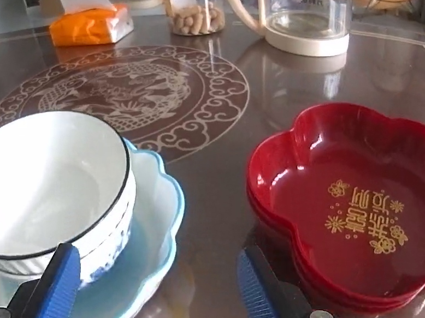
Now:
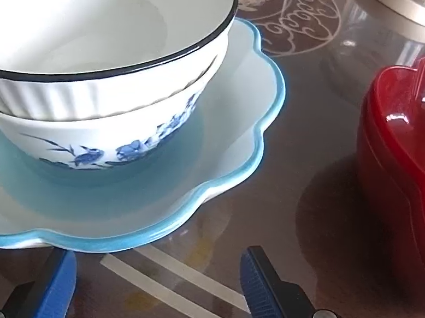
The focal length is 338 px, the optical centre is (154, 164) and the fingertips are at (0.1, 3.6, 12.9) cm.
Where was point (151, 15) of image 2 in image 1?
[79, 178]
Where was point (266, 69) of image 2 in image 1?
[170, 186]
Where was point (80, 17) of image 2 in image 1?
[40, 189]
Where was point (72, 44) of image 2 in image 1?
[36, 208]
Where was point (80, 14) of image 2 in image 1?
[40, 187]
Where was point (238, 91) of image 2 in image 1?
[158, 206]
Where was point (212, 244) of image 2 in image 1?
[186, 309]
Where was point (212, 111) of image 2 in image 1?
[148, 221]
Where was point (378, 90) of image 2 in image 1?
[254, 169]
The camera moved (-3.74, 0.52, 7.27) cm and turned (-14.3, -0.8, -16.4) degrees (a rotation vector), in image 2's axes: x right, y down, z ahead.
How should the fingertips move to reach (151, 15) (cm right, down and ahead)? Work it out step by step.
In image 1: (79, 178)
Lens distortion: large, but it has little effect on this depth
Corrected for the turn = (79, 178) rotated by (14.3, 0.8, 16.4) degrees = (93, 72)
Shift in x = 93 - 151 = -58 px
Pixels from centre = 93 - 154 = -61 px
Depth = (focal length * move right - pixels from centre * move ahead) / shift = (338 * (-3.74) - (-61) * 7.27) / (-58) = (-1264.12 - (-443.47)) / (-58) = -820.65 / (-58) = 14.1 cm
Right of the camera ~ -0.2 cm
Down from the camera ~ -6.7 cm
From the fingertips = (right, down, depth) - fingertips = (-0.2, -6.7, 14.1) - (0.1, 3.6, 12.9) = (-0.3, -10.3, 1.2) cm
Between the fingers? no
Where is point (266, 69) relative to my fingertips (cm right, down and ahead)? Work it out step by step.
In image 1: (170, 186)
Lens distortion: too large to triangulate
Depth by eye ~ 13.7 cm
Right of the camera ~ 4.9 cm
Down from the camera ~ -4.1 cm
From the fingertips = (right, down, depth) - fingertips = (4.9, -4.1, 13.7) - (0.1, 3.6, 12.9) = (4.8, -7.7, 0.8) cm
Between the fingers? no
